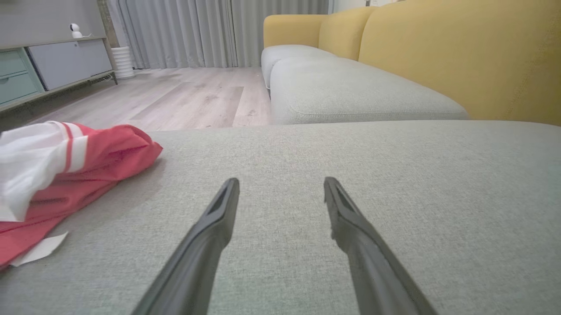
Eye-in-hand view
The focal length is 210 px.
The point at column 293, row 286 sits fourteen centimetres from the camera.
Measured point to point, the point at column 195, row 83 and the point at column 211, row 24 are one hundred thirty-three centimetres apart.
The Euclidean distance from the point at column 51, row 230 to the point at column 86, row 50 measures two hundred sixty-three centimetres.
